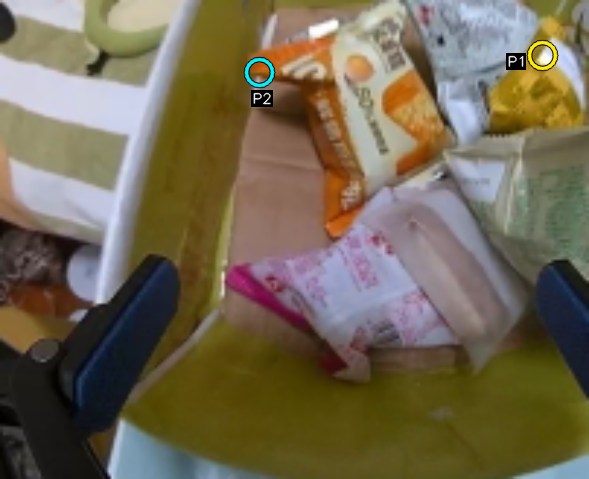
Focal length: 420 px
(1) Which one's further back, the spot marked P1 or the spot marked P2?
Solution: The spot marked P2.
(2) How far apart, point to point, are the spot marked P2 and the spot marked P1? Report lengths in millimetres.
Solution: 151 millimetres.
